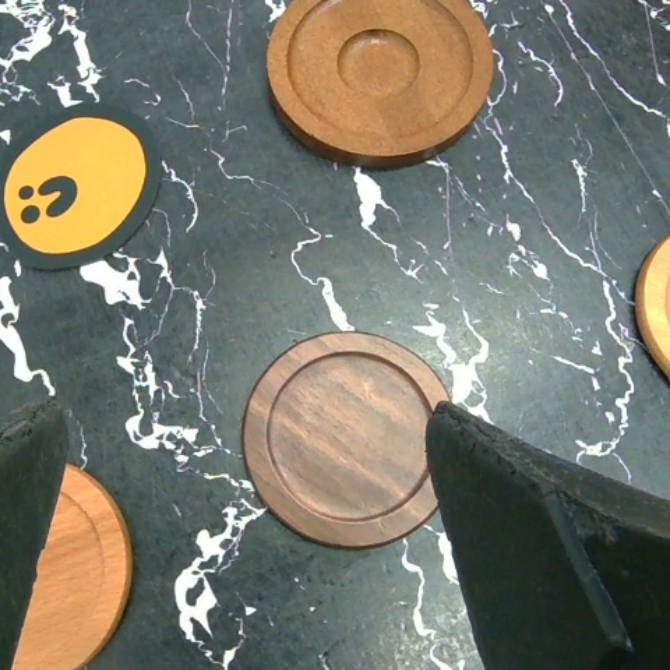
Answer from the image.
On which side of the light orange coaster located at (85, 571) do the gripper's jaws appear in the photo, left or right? right
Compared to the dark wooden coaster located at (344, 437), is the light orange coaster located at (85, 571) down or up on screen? down
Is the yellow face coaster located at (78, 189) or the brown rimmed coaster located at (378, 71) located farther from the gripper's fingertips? the brown rimmed coaster
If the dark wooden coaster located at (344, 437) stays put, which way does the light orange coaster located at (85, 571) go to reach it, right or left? right
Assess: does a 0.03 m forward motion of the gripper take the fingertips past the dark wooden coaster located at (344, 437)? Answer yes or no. no
